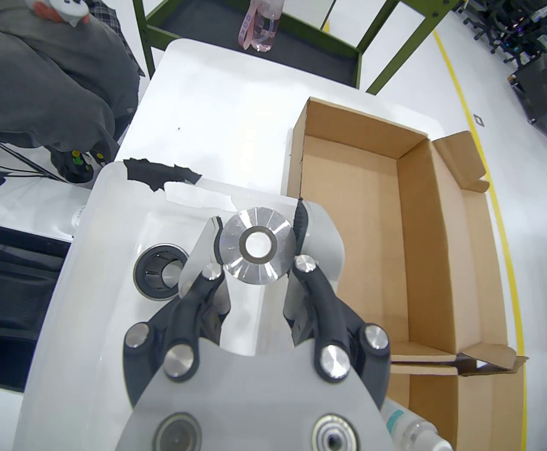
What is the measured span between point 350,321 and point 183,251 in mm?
164

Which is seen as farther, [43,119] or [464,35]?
[464,35]

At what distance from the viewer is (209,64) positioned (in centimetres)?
34.7

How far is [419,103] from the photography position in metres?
1.475

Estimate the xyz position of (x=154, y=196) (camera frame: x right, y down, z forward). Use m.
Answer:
(-0.136, -0.033, 0.228)

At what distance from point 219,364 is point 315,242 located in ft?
0.206

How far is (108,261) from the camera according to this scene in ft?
0.745

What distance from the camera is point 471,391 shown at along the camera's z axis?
0.248 meters

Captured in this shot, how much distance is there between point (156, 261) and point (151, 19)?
2.351 feet

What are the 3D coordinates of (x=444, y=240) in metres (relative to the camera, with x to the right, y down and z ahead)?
(0.233, 0.021, 0.281)

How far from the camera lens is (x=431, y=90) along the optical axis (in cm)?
158.2

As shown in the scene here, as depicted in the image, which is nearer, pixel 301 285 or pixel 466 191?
pixel 301 285

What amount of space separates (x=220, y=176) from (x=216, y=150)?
0.045 meters

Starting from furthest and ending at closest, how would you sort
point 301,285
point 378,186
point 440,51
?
point 440,51, point 378,186, point 301,285

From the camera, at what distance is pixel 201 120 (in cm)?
31.6

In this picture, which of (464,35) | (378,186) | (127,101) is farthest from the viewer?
(464,35)

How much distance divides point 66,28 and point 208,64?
331mm

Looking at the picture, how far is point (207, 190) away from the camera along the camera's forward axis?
0.197m

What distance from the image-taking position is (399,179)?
37.0cm

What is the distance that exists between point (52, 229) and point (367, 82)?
1826 mm

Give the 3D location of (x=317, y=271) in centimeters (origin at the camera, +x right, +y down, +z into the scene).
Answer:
(1.8, 1.9, 8.7)

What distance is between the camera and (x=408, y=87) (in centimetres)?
149.0

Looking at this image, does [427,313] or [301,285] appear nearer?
[301,285]
